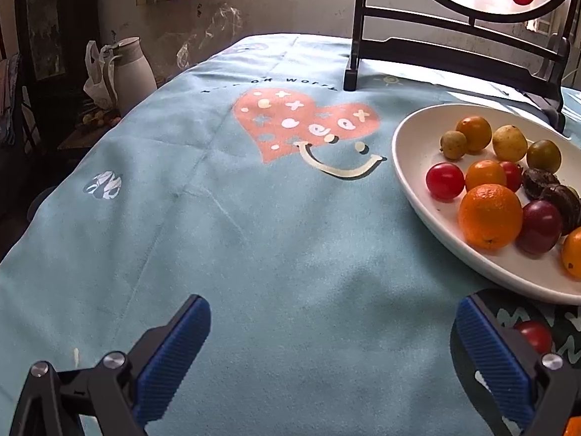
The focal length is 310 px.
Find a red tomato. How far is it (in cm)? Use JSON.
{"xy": [444, 177], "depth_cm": 22.2}
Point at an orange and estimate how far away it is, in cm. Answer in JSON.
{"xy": [491, 213], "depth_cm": 17.4}
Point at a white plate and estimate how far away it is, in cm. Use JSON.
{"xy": [441, 116], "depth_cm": 29.8}
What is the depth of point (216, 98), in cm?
31.5
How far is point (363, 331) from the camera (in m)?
0.16
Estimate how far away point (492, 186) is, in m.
0.18
